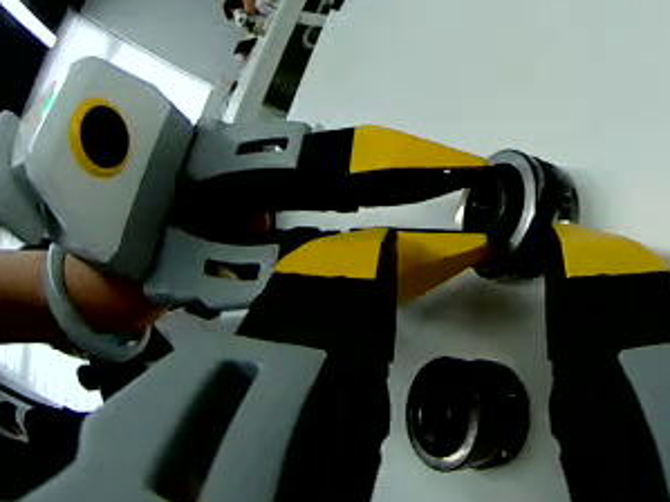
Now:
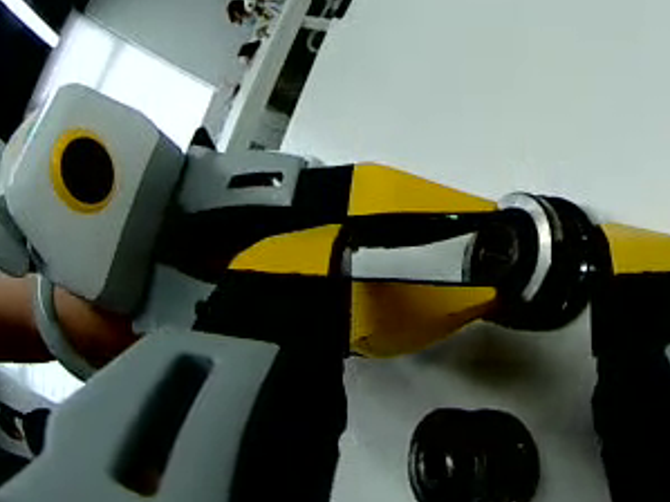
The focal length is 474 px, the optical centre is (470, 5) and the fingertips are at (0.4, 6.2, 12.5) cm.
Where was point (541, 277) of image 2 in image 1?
[526, 226]
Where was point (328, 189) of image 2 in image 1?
[330, 151]
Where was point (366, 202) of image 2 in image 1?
[366, 160]
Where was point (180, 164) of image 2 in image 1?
[190, 134]
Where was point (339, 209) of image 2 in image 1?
[341, 168]
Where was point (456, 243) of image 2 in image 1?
[449, 199]
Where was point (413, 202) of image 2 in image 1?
[409, 159]
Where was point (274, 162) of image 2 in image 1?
[280, 129]
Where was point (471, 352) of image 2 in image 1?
[466, 303]
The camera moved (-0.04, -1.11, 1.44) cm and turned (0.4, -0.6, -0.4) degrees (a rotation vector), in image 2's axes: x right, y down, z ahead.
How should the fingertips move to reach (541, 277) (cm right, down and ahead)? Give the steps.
Same point in image 1: (526, 226)
Lens distortion: too large to triangulate
Depth by eye ≈ 11.0 cm
Right of the camera ≈ 1.9 cm
Down from the camera ≈ 7.2 cm
From the fingertips = (right, down, depth) − fingertips = (1.9, 7.2, 11.0) − (0.4, 6.2, 12.5) = (1.5, 1.0, -1.5) cm
Between the fingers? maybe
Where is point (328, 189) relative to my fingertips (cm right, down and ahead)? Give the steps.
Same point in image 1: (330, 151)
Lens distortion: too large to triangulate
Depth by eye ≈ 14.3 cm
Right of the camera ≈ -4.7 cm
Down from the camera ≈ 6.0 cm
From the fingertips = (right, down, depth) − fingertips = (-4.7, 6.0, 14.3) − (0.4, 6.2, 12.5) = (-5.1, -0.2, 1.8) cm
Between the fingers? no
